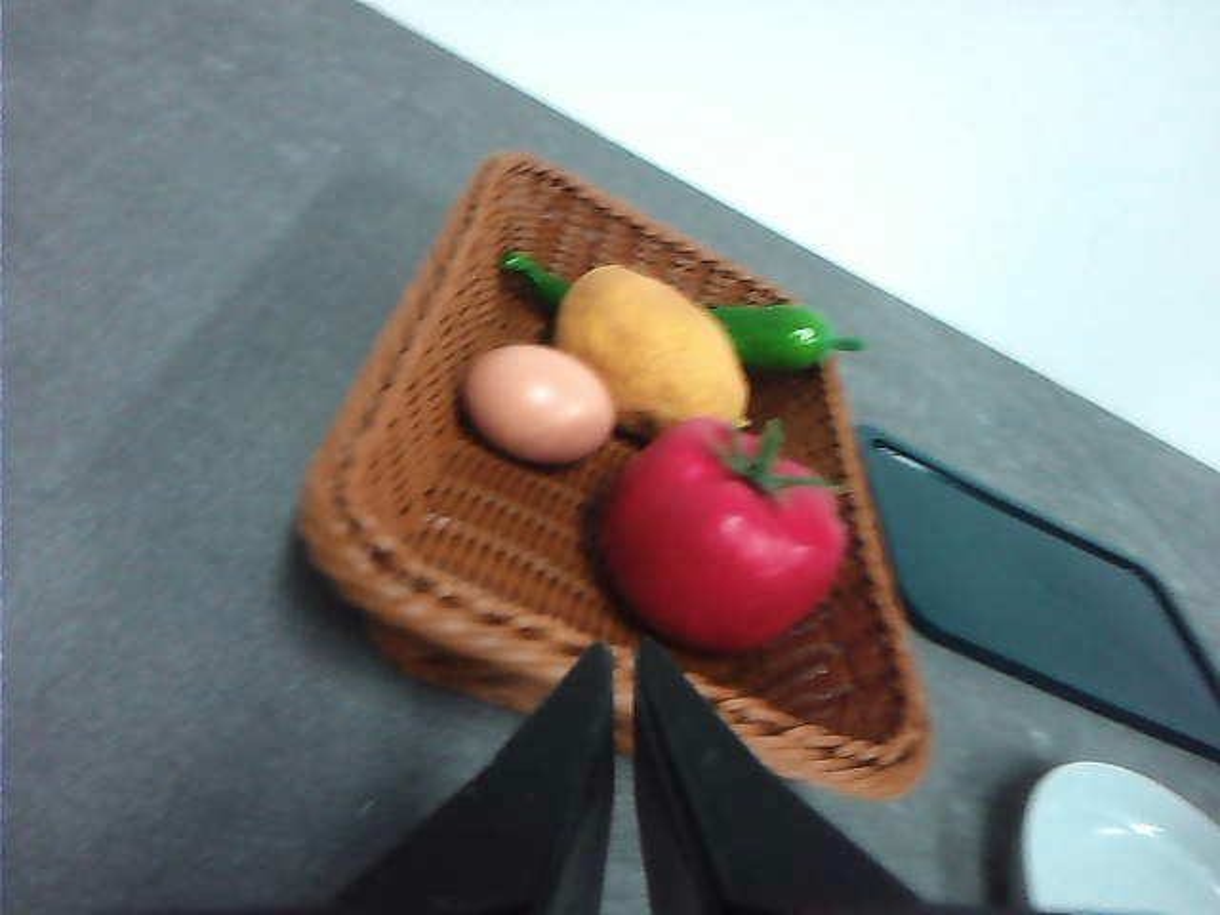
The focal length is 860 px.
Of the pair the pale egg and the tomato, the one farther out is the pale egg.
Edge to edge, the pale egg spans 2 inches.
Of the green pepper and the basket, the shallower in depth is the basket.
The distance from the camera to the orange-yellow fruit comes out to 14 inches.
